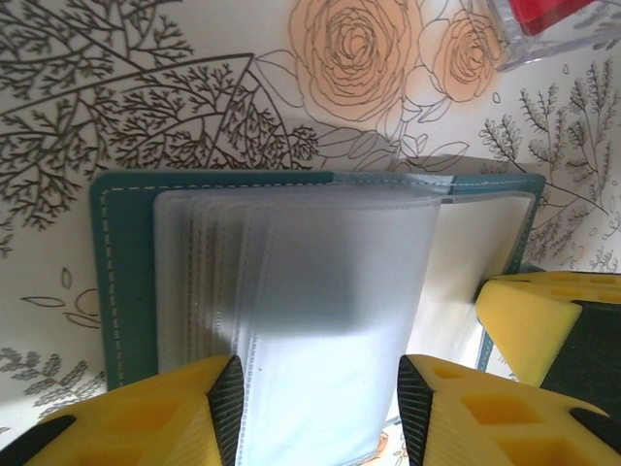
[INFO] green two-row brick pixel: no green two-row brick in this image
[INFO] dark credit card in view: NO
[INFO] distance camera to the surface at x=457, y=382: 0.07 m
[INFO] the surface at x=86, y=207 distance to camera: 0.08 m
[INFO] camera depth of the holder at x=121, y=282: 0.09 m
